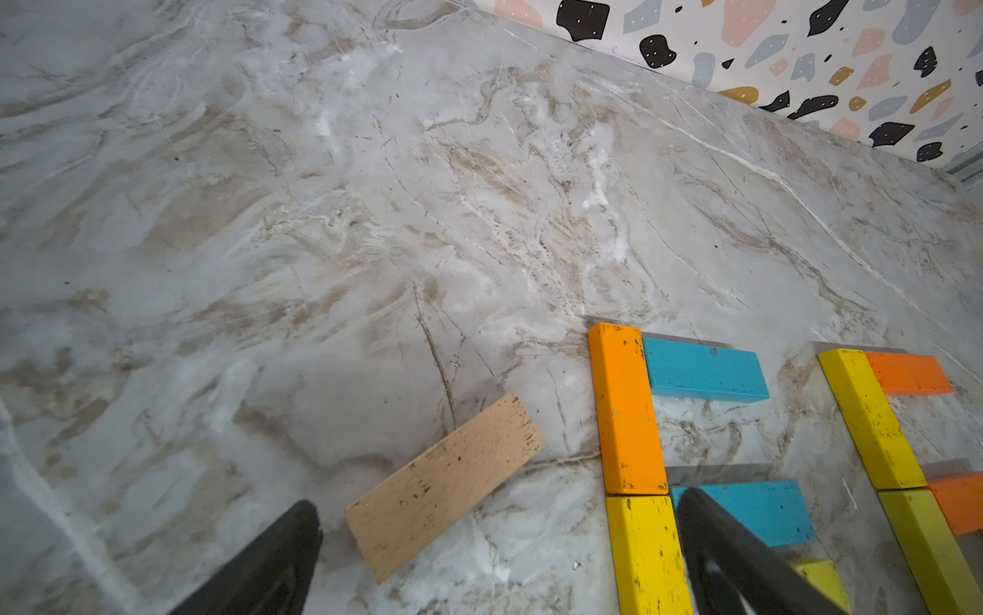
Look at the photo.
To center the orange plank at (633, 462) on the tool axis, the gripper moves 8 cm right and 5 cm down.
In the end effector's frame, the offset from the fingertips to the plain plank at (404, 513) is 3 cm left, 4 cm down and 3 cm forward.
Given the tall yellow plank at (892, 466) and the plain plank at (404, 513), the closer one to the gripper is the plain plank.
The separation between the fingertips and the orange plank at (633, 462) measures 11 cm.
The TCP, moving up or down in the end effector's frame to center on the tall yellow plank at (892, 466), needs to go 9 cm down.
